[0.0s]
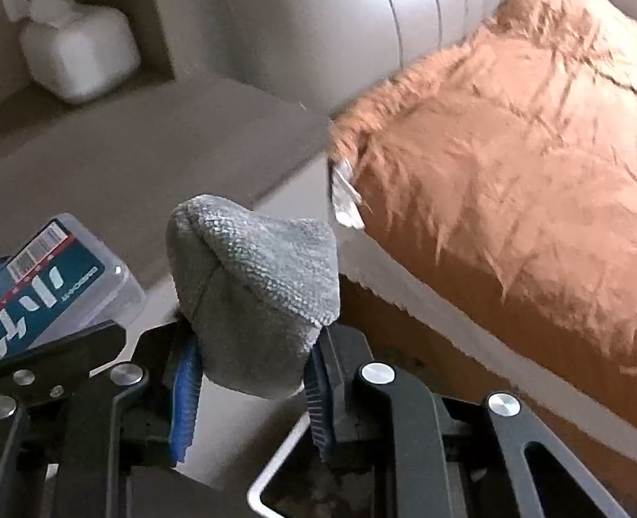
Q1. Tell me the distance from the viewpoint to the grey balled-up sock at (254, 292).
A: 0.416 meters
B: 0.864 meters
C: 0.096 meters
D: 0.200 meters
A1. C: 0.096 meters

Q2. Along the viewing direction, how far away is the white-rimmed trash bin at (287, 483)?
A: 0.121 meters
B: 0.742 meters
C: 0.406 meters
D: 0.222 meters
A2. B: 0.742 meters

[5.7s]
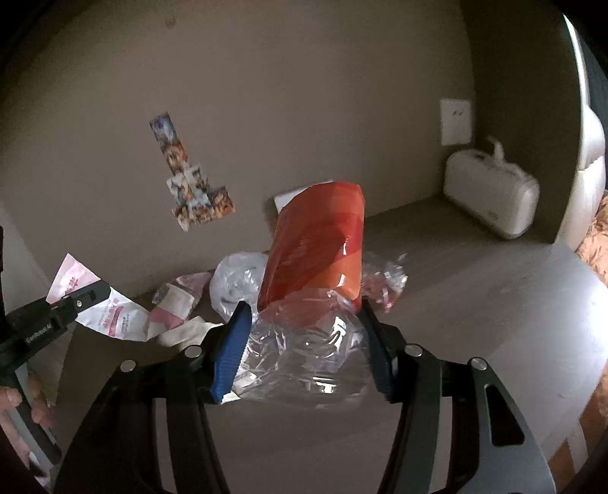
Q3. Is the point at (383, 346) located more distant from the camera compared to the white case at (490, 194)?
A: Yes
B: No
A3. B: No

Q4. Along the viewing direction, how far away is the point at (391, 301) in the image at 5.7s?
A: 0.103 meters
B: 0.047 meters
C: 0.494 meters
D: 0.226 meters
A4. D: 0.226 meters

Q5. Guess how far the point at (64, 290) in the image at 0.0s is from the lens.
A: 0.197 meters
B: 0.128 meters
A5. B: 0.128 meters

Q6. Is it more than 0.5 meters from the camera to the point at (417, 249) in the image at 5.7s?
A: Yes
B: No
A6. B: No

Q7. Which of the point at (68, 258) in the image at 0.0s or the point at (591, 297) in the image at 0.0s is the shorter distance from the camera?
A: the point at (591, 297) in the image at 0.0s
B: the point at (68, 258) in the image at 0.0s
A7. B: the point at (68, 258) in the image at 0.0s

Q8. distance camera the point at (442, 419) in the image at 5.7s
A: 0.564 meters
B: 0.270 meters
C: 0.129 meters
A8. C: 0.129 meters

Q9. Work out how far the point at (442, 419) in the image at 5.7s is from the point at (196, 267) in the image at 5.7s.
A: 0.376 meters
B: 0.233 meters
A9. A: 0.376 meters

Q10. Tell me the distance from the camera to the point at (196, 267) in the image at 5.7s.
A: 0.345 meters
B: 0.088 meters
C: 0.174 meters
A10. A: 0.345 meters

